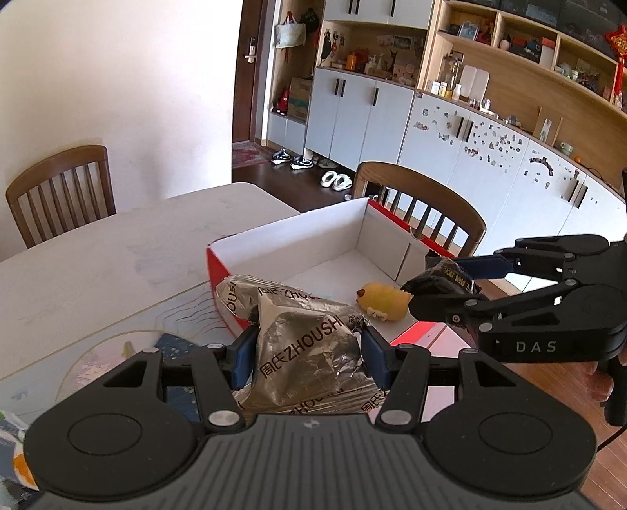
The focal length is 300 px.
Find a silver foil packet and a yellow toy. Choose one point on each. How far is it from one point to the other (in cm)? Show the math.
Silver foil packet: at (301, 345), depth ≈ 12.5 cm
Yellow toy: at (382, 300), depth ≈ 38.6 cm
Difference in the image plane ≈ 10.0 cm
Depth difference = 38.6 − 12.5 = 26.1 cm
Total distance = √(difference in the image plane² + depth difference²) = √(10.0² + 26.1²) = 28.0 cm
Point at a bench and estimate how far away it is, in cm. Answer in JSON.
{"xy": [98, 255], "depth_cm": 42.2}
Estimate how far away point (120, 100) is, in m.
0.811
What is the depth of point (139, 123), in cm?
92.6
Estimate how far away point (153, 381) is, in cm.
7.0
